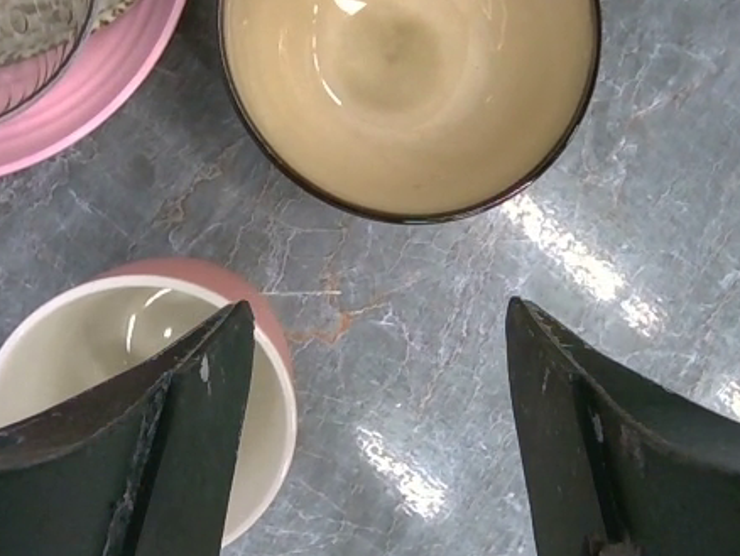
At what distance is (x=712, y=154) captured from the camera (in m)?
0.303

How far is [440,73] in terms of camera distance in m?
0.268

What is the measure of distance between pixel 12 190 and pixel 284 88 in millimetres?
119

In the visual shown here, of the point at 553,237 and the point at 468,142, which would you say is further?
the point at 553,237

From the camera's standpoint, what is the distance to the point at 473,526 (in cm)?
31.2

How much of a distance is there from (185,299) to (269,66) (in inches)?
4.18

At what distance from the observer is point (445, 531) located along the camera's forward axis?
311mm

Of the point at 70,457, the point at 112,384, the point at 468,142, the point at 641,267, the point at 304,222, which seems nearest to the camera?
the point at 70,457

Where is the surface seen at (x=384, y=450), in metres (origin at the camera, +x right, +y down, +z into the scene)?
(0.007, 0.077, 0.301)

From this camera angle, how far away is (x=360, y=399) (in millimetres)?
296

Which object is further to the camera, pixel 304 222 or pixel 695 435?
pixel 304 222

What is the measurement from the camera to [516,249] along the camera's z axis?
0.296m

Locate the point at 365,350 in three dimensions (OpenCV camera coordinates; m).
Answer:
(-0.002, 0.031, 0.293)

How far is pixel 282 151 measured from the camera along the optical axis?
0.215m

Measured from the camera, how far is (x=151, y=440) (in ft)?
0.290

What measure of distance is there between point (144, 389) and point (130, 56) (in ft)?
0.598

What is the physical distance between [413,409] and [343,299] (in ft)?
0.194
